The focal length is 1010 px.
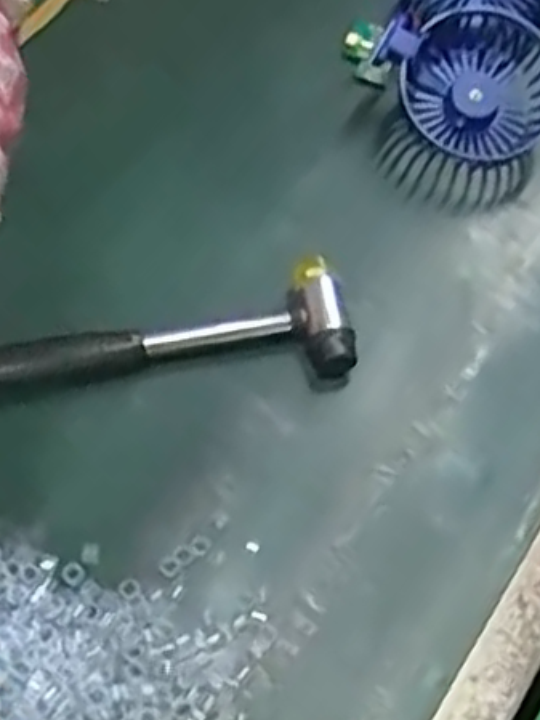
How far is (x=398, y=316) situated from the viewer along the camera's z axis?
1.738 ft

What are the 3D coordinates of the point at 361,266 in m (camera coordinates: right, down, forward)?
(0.050, -0.050, 0.548)

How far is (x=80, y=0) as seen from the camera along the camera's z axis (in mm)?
629

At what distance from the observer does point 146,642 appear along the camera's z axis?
1.479ft

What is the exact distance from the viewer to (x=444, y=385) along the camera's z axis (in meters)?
0.510

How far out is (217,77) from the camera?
63.0 centimetres

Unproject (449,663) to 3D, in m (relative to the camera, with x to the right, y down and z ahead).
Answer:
(0.080, 0.135, 0.451)

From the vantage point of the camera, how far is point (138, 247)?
0.571 m

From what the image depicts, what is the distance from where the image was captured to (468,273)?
0.539 metres

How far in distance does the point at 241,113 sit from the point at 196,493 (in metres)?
0.257

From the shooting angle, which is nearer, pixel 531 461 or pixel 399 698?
pixel 399 698

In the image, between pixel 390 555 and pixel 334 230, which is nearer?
pixel 390 555

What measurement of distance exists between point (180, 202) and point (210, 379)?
0.435 ft

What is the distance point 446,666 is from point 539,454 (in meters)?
0.116

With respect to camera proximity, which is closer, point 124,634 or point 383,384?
point 124,634

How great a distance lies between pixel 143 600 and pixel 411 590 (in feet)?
0.402

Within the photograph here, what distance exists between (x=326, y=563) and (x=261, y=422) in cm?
7.8

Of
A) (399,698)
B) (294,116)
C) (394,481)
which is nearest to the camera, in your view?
(399,698)

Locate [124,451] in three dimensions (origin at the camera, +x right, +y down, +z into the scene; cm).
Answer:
(-7.1, 4.5, 49.8)

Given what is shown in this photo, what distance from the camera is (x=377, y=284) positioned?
0.537 meters

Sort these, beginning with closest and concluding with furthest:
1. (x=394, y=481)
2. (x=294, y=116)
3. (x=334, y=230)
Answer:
(x=394, y=481)
(x=334, y=230)
(x=294, y=116)

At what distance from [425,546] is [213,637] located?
10.7 cm

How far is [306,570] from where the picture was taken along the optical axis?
0.469 m
